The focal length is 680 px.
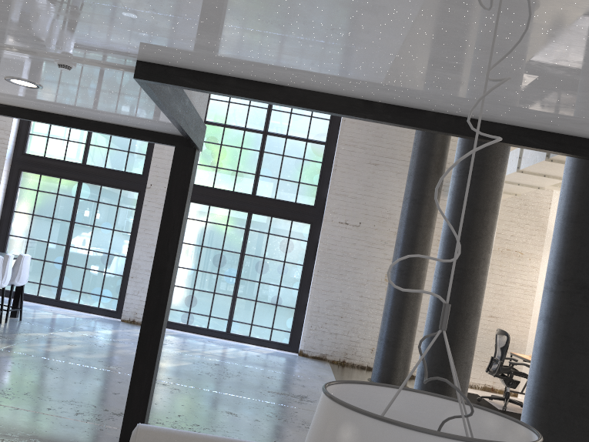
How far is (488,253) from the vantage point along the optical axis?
22.8ft

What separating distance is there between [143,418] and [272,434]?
4.83 feet

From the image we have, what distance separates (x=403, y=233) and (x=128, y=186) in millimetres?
4808

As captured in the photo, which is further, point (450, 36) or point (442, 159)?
point (442, 159)

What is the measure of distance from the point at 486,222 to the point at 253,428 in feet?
9.99

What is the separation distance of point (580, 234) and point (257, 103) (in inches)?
336

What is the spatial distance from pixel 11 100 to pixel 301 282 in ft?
24.1

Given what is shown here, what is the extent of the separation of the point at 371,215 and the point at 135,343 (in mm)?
4430

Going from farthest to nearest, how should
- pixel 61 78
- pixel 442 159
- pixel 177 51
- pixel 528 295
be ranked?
pixel 528 295
pixel 442 159
pixel 61 78
pixel 177 51

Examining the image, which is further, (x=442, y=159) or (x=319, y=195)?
(x=319, y=195)

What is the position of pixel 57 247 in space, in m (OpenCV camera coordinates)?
(-4.12, 0.46, 11.66)

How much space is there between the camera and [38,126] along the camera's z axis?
11.8 metres

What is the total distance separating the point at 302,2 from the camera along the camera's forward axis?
2.06 meters

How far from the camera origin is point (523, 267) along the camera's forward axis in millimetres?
11373

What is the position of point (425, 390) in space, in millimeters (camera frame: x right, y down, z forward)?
(1305, 1690, 6864)

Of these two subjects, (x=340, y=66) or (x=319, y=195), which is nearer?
(x=340, y=66)

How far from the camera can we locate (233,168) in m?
11.8

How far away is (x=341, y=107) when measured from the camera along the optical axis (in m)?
3.07

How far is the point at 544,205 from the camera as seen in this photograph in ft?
37.5

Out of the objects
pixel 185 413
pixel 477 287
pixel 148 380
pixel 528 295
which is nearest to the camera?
pixel 148 380

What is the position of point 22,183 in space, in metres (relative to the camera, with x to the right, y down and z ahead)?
(-4.75, -0.65, 11.72)

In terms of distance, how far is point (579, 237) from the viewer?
3.87 meters

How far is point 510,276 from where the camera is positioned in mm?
11365
